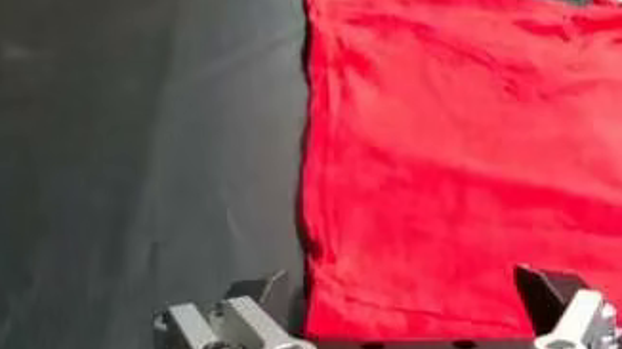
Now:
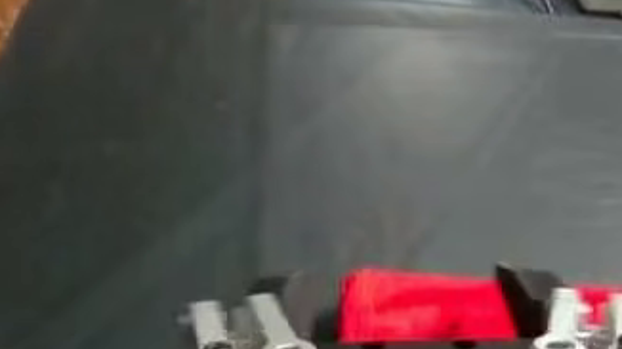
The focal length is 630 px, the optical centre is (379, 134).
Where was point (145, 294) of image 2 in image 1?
[106, 39]
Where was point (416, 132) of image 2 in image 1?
[289, 1]
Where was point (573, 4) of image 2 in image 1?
hidden
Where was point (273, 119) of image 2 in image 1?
out of view
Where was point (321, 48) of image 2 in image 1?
out of view
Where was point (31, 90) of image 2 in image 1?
out of view
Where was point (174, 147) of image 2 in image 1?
out of view
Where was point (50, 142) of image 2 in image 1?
out of view
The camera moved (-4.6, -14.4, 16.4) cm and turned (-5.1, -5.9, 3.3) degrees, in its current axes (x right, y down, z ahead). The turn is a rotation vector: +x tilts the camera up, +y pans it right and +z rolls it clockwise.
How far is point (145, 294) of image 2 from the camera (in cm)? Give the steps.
Match in image 1: (106, 39)
Lens distortion: small
Corrected for the turn = (106, 39) rotated by (5.1, 5.9, -3.3) degrees = (170, -1)
Disparity in y = -1 - 294 = -295 px
Pixels from centre = -1 - 134 = -135 px
Depth = (focal length × move down - pixels from centre × move ahead) / disparity = (630 × (-14.4) - (-135) × 16.4) / (-295) = (-9072 - (-2214)) / (-295) = -6858 / (-295) = 23.2 cm
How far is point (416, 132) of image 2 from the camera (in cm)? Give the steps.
Match in image 1: (289, 1)
Lens distortion: small
Corrected for the turn = (289, 1) rotated by (5.1, 5.9, -3.3) degrees = (344, -54)
Disparity in y = -54 - 132 = -186 px
Pixels from centre = -54 - 134 = -188 px
Depth = (focal length × move down - pixels from centre × move ahead) / disparity = (630 × (-14.4) - (-188) × 16.4) / (-186) = (-9072 - (-3083.2)) / (-186) = -5988.8 / (-186) = 32.2 cm
